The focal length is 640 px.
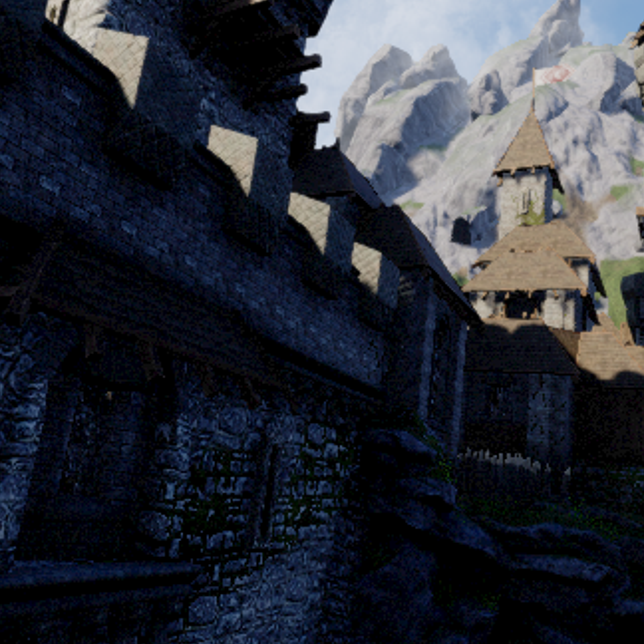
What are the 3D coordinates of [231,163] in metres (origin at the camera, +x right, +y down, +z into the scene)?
(-1.75, -2.99, 11.93)

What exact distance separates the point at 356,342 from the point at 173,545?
7.63 meters

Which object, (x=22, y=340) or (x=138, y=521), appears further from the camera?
(x=138, y=521)

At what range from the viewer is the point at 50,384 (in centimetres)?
920

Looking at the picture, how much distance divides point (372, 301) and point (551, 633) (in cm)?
1240

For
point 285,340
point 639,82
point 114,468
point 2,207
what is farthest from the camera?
point 639,82

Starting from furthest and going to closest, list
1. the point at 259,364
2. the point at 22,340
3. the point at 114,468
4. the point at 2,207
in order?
the point at 259,364, the point at 114,468, the point at 22,340, the point at 2,207

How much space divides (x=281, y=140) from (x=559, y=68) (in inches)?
1315

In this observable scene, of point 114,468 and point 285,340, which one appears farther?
point 285,340

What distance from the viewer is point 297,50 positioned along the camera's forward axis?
21.4 m

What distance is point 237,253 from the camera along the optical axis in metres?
12.1

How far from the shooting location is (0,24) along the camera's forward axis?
7169mm

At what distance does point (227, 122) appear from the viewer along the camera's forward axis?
21670mm

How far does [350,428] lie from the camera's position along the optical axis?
1704 cm

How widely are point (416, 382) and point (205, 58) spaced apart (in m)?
12.7

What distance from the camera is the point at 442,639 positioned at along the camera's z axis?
60.7 ft

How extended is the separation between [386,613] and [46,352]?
13049mm

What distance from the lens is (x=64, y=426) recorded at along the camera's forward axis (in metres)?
9.39

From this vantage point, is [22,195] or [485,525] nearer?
[22,195]

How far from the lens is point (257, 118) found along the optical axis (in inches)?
916

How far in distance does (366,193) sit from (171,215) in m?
16.5

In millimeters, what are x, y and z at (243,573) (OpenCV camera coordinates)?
(-1651, 5137, 12904)

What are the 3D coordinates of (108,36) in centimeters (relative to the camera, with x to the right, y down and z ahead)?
(-337, -446, 973)
